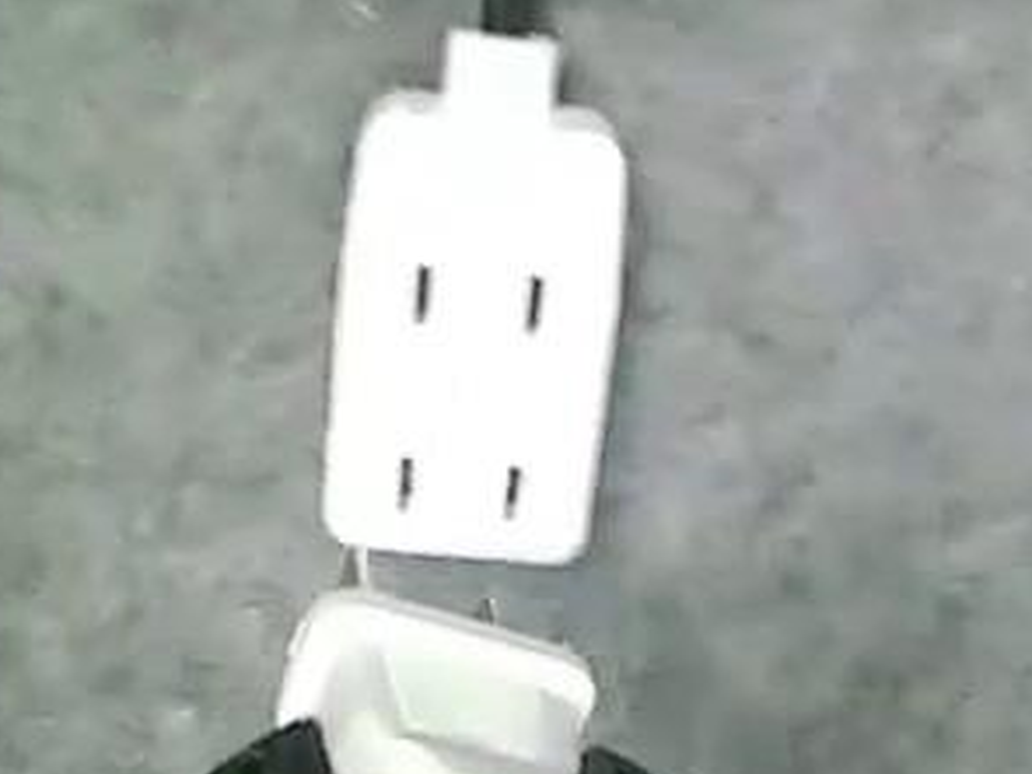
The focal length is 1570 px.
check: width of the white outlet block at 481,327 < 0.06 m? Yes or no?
yes
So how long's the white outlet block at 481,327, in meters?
0.06 m
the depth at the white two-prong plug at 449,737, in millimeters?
122 mm
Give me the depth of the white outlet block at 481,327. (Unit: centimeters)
17 cm
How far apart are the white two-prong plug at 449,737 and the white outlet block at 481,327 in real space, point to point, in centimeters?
6 cm
